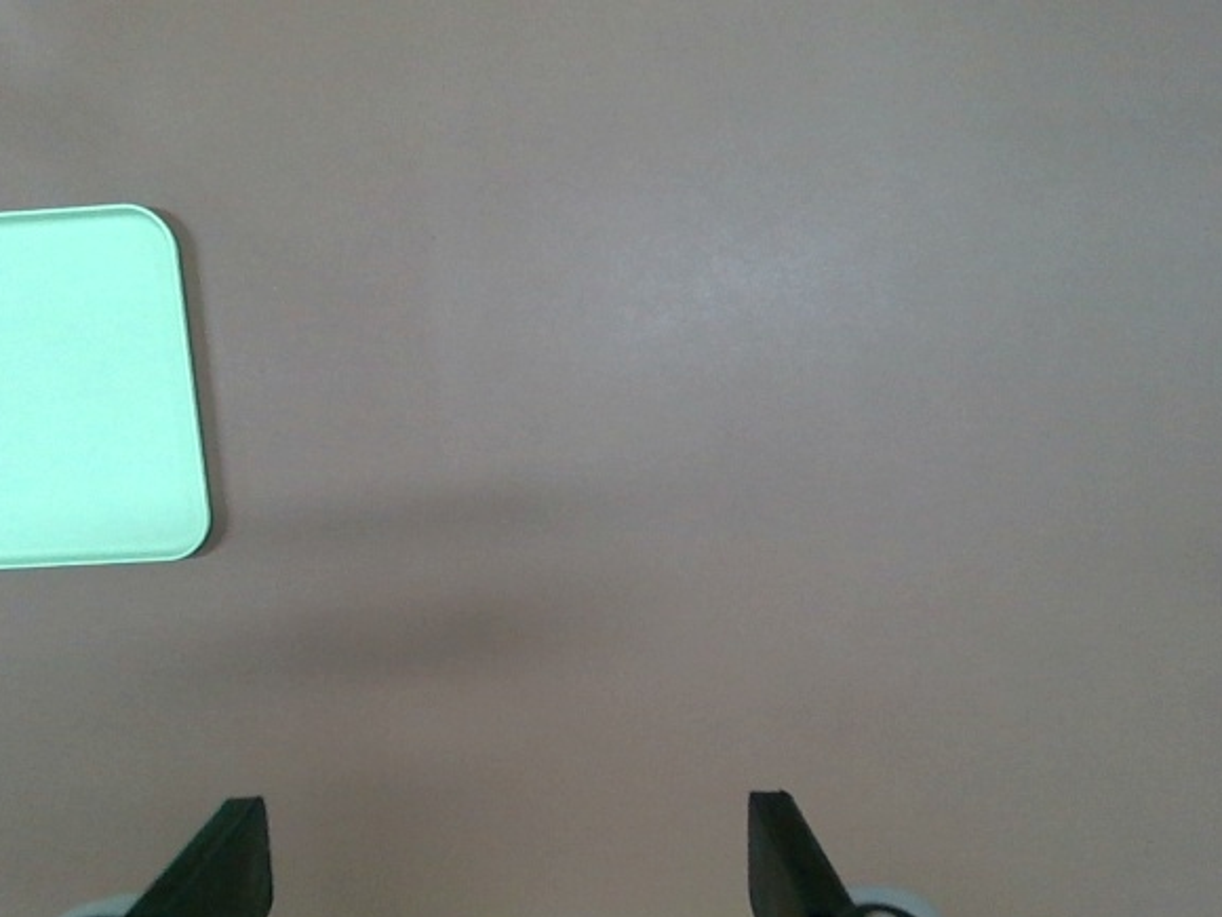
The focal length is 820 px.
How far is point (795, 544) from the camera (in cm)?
61.9
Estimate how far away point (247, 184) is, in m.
0.593
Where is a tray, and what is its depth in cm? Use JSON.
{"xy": [41, 399], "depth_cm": 61.8}
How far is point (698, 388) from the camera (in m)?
0.604
